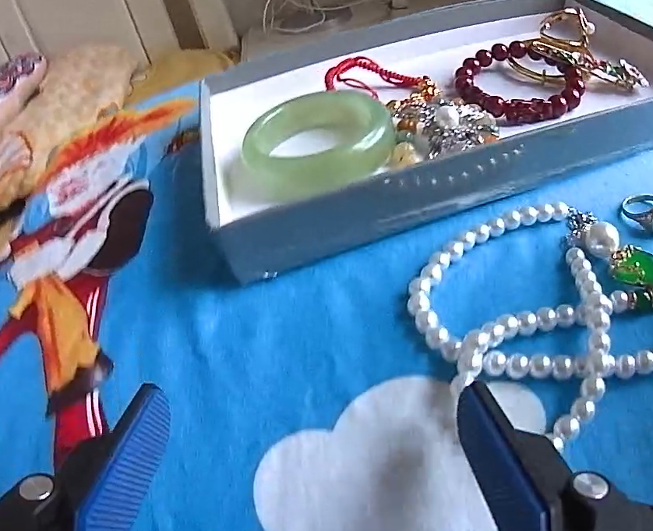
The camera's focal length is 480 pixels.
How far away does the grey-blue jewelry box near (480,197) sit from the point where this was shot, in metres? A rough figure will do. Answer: Around 0.19 metres
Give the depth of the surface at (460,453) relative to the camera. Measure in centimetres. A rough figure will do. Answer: Around 13 centimetres
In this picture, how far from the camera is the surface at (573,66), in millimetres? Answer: Around 234 millimetres
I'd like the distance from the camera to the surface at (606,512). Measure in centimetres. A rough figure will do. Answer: Around 6 centimetres
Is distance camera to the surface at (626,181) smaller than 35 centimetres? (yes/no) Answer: Yes
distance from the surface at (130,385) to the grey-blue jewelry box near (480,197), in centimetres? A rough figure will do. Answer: Around 16 centimetres
